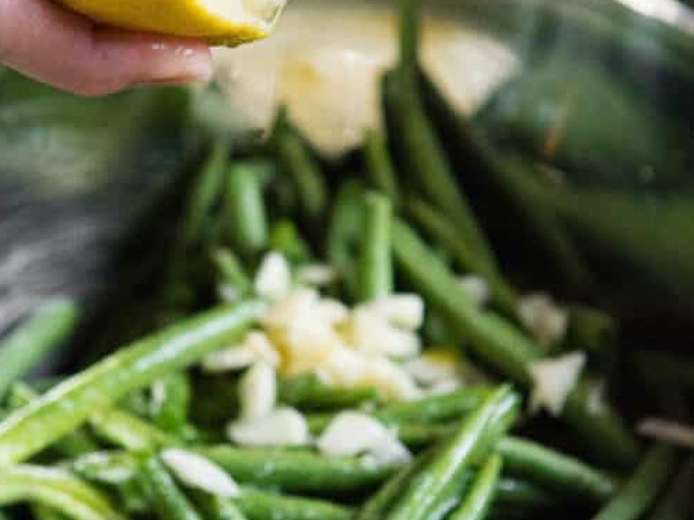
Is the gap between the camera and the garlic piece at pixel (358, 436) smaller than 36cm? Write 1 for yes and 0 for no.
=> 0
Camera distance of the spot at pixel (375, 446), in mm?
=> Approx. 568mm.
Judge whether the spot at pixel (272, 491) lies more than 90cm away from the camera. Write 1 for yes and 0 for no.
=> 0
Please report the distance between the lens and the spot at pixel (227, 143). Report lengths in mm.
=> Approx. 651mm.
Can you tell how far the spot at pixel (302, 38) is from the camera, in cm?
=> Approx. 65cm.
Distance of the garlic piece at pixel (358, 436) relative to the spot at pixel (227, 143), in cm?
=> Approx. 11cm.
